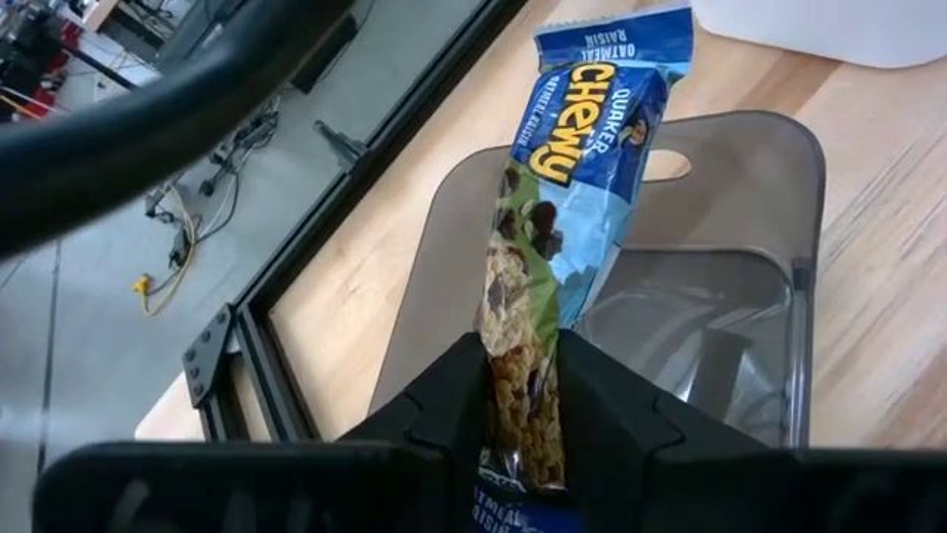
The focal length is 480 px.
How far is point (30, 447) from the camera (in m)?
2.553
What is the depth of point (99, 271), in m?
3.015
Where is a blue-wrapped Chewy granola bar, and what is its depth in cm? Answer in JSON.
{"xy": [616, 59], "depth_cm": 11.4}
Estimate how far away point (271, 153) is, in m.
2.398
